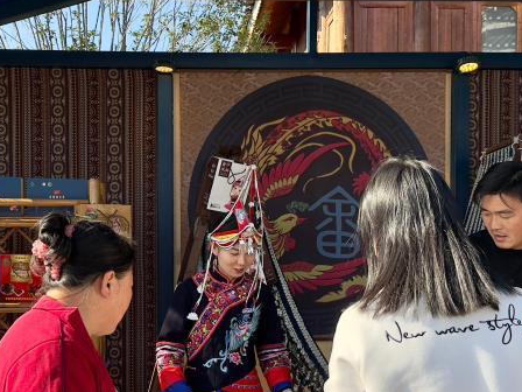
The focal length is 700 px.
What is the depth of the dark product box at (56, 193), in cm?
360.7
